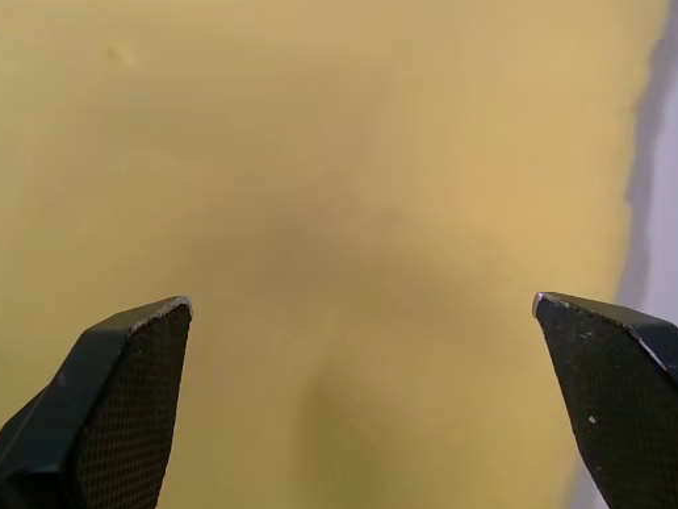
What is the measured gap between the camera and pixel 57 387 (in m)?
0.062

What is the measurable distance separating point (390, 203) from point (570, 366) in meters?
0.088

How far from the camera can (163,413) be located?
0.084 meters

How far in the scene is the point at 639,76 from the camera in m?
0.219

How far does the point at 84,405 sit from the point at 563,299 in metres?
0.082

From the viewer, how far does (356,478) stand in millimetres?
115

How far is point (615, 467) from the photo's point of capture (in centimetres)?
7.8

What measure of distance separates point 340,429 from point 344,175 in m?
0.084

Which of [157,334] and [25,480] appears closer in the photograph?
[25,480]

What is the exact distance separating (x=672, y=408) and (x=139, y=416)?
0.071 meters

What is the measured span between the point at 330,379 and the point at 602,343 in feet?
0.223

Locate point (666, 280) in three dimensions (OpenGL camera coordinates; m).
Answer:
(0.104, -0.008, -0.167)

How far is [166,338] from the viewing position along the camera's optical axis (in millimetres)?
88

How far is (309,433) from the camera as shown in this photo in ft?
0.399

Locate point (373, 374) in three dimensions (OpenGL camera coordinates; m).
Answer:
(0.009, -0.030, -0.132)

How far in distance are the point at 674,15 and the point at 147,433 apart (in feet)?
0.923

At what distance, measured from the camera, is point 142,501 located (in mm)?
72

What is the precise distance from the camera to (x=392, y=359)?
0.439ft

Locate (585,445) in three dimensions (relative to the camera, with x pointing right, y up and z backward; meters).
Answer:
(0.041, -0.032, -0.086)
